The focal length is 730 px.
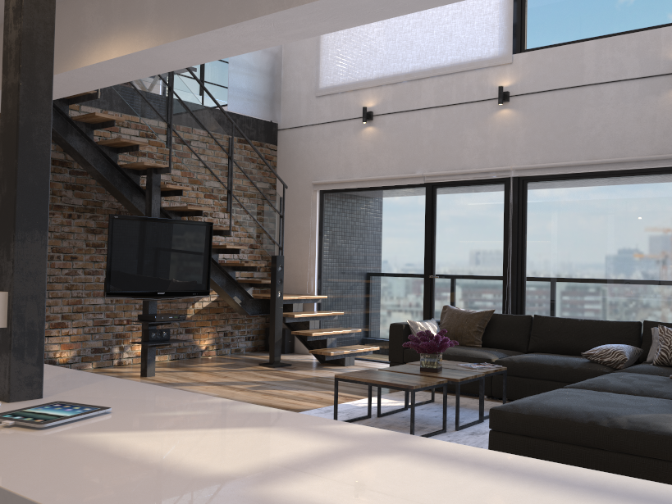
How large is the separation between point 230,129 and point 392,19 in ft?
7.62

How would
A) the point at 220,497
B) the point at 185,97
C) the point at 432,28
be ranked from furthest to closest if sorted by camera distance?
the point at 432,28 → the point at 185,97 → the point at 220,497

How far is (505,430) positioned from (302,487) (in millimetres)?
2876

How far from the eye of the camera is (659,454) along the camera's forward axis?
342 cm

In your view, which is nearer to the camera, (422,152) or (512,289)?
(512,289)

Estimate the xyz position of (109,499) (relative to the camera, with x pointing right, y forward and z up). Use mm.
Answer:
(-363, 1165, -397)

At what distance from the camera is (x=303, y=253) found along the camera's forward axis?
9.13 meters

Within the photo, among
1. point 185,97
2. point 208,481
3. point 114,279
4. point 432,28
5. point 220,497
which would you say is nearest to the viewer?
point 220,497

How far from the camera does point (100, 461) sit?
1.38 metres

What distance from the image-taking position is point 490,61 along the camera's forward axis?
7.57m

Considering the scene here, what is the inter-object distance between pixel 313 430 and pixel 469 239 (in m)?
6.27

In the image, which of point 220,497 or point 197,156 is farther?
point 197,156

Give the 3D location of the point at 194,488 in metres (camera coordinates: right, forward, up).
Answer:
(-0.24, 1.24, -0.40)

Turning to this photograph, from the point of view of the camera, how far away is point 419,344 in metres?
5.12

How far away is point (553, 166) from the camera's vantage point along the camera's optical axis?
7083 millimetres

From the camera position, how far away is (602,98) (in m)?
6.84

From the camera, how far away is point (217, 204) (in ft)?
28.5

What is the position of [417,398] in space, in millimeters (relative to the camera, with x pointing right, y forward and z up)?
(678, 6087, -1226)

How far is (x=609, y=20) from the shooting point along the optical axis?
689 cm

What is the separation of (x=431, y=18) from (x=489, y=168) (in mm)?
1880

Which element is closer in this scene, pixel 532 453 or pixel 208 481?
pixel 208 481

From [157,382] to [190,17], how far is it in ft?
12.9

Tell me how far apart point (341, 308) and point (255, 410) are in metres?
6.90
